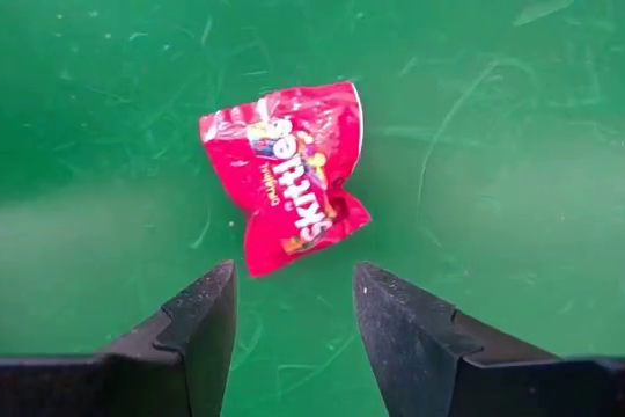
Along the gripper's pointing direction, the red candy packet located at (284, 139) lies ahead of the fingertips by 56 mm.
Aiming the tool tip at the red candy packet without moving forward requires 2 mm left and 31 mm up.
